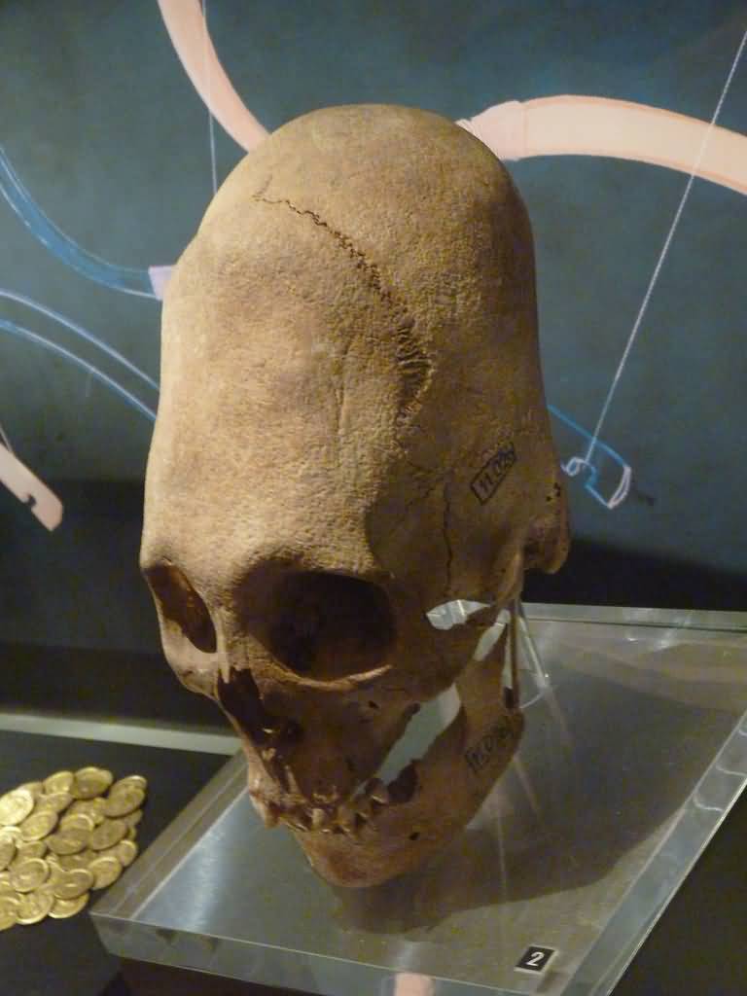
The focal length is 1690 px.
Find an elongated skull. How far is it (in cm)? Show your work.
Location: (350, 470)
Edge pixels: (344, 882), (357, 112)
Apparent span = √((357 - 344)² + (882 - 112)²) = 770 px
True span ≈ 24.0 cm
Distance = focal length · true span / apparent span = 1690 · 24.0 / 770 = 52.7 cm
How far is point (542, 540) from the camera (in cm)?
57.7
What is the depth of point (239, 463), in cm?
50.9
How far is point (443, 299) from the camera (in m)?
0.51
